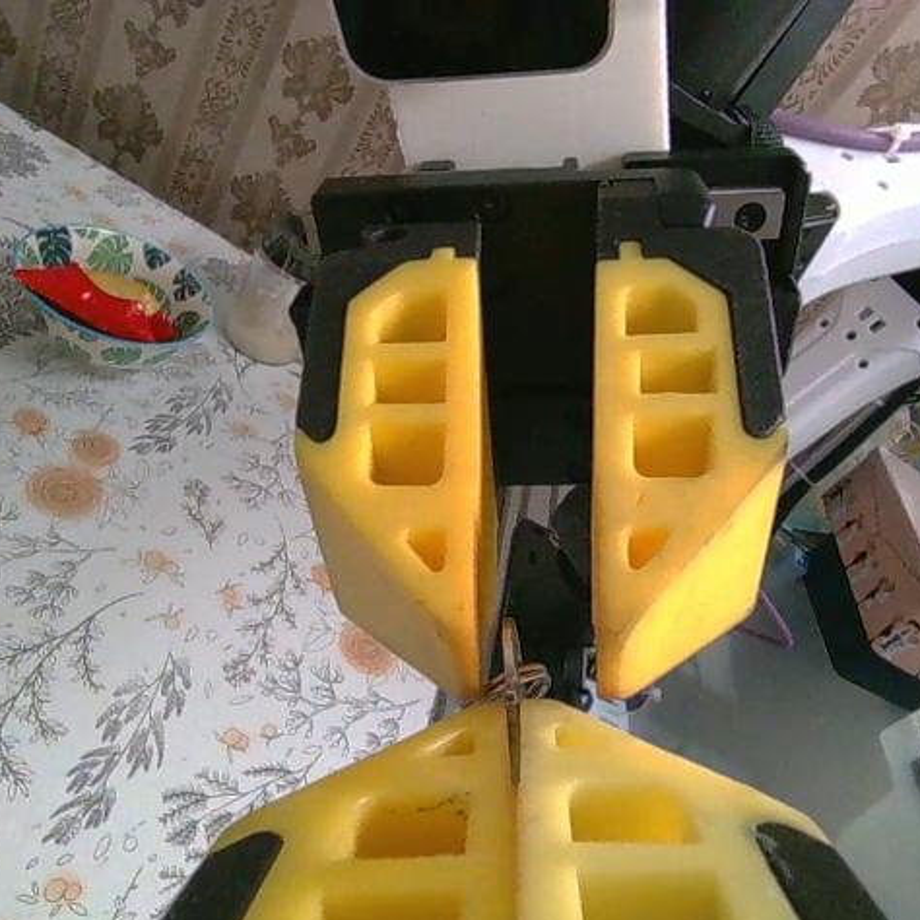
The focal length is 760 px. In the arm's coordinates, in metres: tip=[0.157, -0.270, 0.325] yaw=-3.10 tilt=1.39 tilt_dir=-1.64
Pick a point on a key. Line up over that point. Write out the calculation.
Key: pixel (513, 719)
Spot straight below the gripper: below the picture
Offset right in the picture ~ -0.005 m
Offset up in the picture ~ -0.004 m
Picture right, in the arm's axes = (cos(yaw), sin(yaw)) = (cos(-3.10), sin(-3.10)) = (-0.999, -0.042)
Picture up, in the arm's axes = (-sin(yaw), cos(yaw)) = (0.042, -0.999)
Move = offset right * picture right + offset up * picture up = -0.005 * (-0.999, -0.042) + (-0.004) * (0.042, -0.999) = (0.005, 0.004) m
Target = tip + move = (0.157, -0.270) + (0.005, 0.004) = (0.162, -0.266) m
Length of the move = sqrt(0.005**2 + 0.004**2) = 0.006 m
Lined up to begin with (within 0.02 m)? 0.006 < 0.02, so yes
